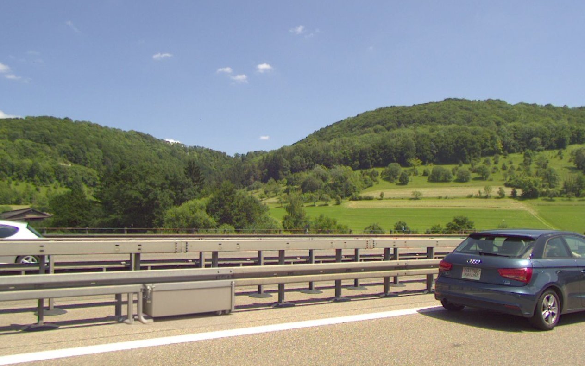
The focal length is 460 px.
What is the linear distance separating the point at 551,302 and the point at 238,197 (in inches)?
2707

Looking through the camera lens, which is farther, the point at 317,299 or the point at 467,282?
the point at 317,299

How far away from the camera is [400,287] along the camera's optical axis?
34.2ft

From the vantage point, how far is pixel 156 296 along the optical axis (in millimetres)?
8519

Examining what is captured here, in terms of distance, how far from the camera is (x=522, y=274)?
6450 millimetres

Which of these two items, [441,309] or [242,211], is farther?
[242,211]

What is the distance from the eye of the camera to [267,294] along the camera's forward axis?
8989mm

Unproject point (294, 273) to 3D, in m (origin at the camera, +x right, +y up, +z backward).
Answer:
(0.03, -1.51, -7.90)

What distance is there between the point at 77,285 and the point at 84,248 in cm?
53

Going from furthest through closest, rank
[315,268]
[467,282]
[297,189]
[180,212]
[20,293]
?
1. [297,189]
2. [180,212]
3. [315,268]
4. [467,282]
5. [20,293]

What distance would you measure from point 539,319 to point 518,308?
925mm

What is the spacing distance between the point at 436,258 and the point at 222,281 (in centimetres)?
329

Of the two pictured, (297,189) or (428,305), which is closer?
(428,305)

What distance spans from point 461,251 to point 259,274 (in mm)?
3105

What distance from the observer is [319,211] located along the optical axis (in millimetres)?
76872

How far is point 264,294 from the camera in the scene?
9.03m

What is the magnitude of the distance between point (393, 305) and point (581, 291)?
2866 mm

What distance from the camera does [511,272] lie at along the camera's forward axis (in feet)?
21.2

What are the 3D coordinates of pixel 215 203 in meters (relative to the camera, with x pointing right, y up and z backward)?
(-11.38, -2.89, -65.78)

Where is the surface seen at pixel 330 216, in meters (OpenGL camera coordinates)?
(6.28, -5.45, -76.91)

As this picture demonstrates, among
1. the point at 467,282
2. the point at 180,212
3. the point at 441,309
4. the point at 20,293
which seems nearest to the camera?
the point at 20,293

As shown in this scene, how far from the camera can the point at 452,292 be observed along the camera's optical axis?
674 cm

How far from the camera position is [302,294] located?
903 centimetres
